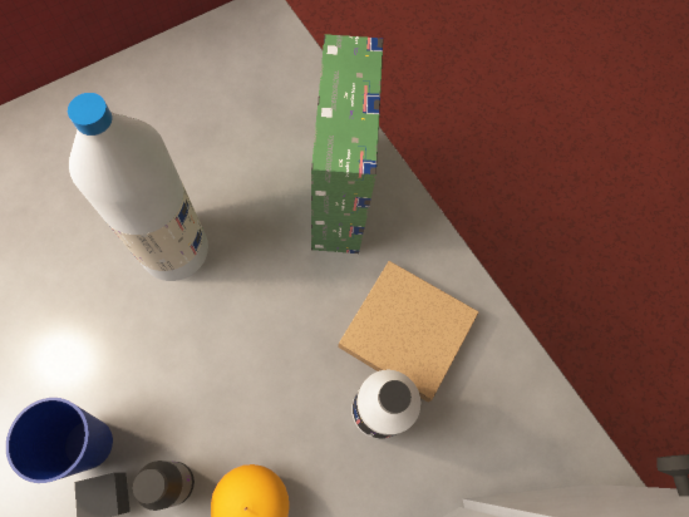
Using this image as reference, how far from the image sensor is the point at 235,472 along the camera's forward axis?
59.7 cm

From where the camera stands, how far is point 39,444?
23.36 inches

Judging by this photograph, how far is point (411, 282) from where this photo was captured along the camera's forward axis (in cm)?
70.9

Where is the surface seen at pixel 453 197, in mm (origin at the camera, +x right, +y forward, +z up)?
(316, 1701, 179)

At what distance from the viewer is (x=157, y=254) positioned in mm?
629

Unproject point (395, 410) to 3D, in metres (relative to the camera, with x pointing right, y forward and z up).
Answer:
(0.047, 0.544, -0.140)

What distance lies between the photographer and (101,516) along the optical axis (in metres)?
0.589

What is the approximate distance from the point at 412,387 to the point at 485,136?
1.340 meters

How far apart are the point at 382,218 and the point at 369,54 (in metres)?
0.236

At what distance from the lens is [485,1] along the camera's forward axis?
1956 mm

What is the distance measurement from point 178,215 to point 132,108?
299 mm

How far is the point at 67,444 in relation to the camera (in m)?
0.644

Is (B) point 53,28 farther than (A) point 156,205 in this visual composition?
Yes

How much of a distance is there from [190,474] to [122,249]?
0.958 feet

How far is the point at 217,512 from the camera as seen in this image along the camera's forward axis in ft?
1.891
